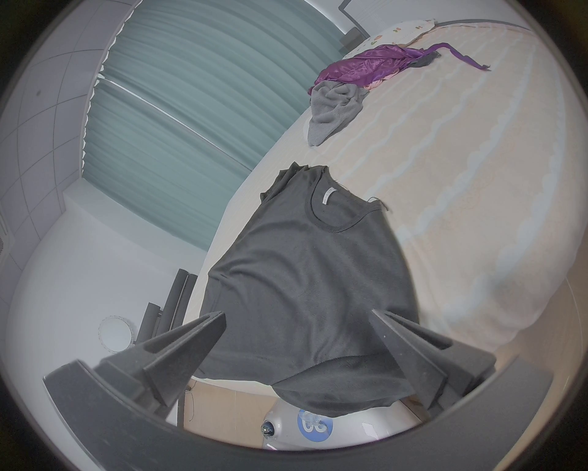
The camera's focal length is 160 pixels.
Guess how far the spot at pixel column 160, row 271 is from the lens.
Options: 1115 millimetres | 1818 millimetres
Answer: 1818 millimetres
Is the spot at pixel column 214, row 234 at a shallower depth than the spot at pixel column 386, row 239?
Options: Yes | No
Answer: No
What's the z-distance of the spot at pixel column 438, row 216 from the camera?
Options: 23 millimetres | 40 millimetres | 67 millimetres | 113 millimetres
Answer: 113 millimetres
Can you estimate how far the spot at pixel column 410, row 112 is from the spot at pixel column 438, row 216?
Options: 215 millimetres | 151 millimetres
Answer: 215 millimetres
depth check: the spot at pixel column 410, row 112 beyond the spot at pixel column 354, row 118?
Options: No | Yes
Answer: No
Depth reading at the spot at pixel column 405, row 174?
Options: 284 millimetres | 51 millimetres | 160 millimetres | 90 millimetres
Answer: 160 millimetres
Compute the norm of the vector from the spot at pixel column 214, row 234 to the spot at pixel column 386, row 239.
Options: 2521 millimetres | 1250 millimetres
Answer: 2521 millimetres
